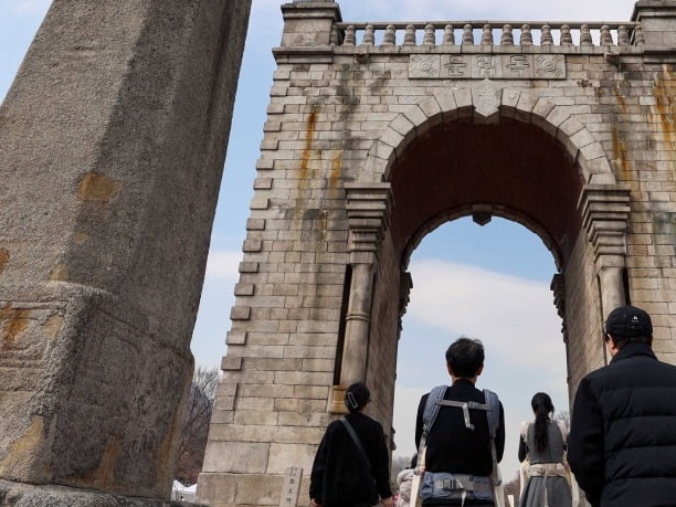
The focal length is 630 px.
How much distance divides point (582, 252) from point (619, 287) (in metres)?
1.96

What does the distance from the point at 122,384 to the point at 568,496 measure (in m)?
3.89

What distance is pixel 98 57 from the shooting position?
13.3 feet

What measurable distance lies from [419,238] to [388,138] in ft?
15.2

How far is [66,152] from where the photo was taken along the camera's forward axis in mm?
3810

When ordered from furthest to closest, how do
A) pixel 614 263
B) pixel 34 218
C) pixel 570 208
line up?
pixel 570 208
pixel 614 263
pixel 34 218

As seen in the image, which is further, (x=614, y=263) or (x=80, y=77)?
(x=614, y=263)

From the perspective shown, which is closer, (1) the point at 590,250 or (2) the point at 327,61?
(1) the point at 590,250

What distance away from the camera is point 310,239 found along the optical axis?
40.9ft

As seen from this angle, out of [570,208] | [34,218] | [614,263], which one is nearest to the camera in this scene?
[34,218]

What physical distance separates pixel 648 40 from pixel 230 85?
36.4ft

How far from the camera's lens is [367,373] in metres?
11.7

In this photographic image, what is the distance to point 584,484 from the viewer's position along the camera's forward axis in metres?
2.71

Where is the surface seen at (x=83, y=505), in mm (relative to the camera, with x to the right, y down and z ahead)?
(-1006, 1026, 2930)

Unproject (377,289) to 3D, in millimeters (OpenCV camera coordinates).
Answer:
(819, 704, 12490)

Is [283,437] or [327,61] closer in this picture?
[283,437]

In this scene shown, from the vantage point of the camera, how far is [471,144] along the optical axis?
14.2m

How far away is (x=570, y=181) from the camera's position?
499 inches

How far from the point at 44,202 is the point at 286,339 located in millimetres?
8415

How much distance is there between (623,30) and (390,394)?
1012 cm

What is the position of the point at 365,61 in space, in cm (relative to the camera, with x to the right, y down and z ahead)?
(63, -421, 1380)

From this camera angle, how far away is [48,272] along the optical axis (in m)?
3.46

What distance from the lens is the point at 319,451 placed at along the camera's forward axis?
5043mm
